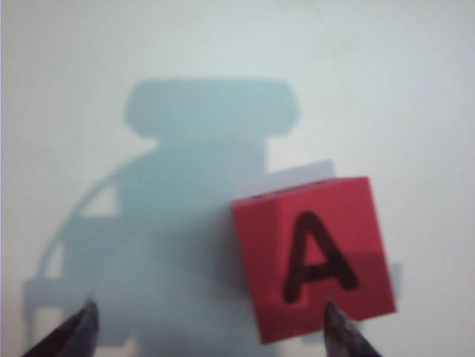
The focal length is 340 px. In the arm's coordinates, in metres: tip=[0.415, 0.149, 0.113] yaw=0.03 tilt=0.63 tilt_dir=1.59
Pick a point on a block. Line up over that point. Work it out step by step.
Block: at (312, 249)
Going straight down, the gripper lands at: (223, 262)
Offset right in the image ≈ 0.033 m
Offset up in the image ≈ 0.014 m
Image right, in the arm's axes = (cos(yaw), sin(yaw)) = (cos(0.03), sin(0.03)) = (1.000, 0.030)
Image up, in the arm's axes = (-sin(yaw), cos(yaw)) = (-0.030, 1.000)
Move = offset right × image right + offset up × image up = 0.033 × (1.000, 0.030) + 0.014 × (-0.030, 1.000) = (0.033, 0.015) m
New position = tip + move = (0.415, 0.149) + (0.033, 0.015) = (0.448, 0.164) m
Distance to move = √(0.033² + 0.015²) = 0.036 m
Lined up before moving (within 0.02 m)? 0.036 ≥ 0.02, so no
